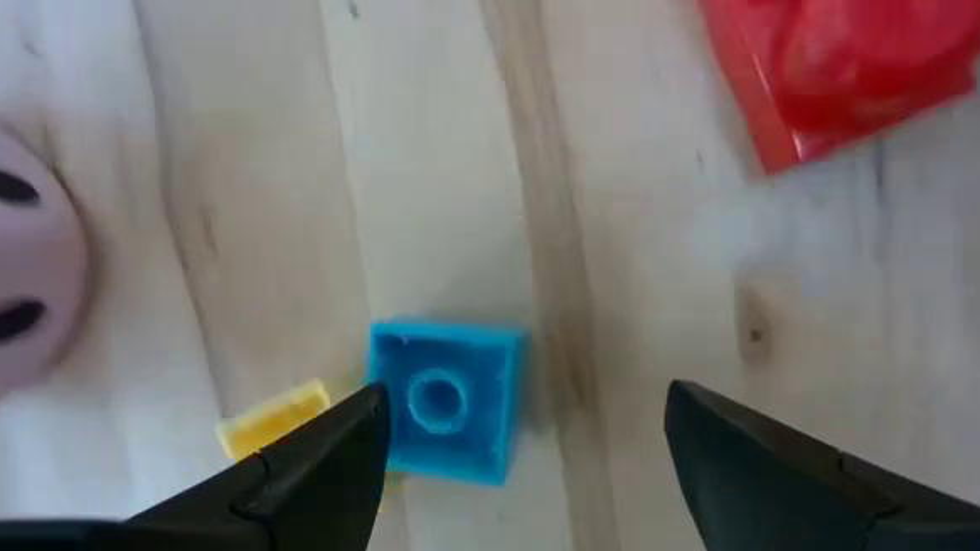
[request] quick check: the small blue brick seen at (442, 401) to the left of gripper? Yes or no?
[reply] yes
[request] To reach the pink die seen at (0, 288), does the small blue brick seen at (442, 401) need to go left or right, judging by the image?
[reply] left
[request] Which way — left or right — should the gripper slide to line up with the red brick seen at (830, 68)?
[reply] right
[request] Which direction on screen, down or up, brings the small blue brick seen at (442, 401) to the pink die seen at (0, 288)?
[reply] up
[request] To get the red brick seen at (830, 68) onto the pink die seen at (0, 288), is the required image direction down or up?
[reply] down
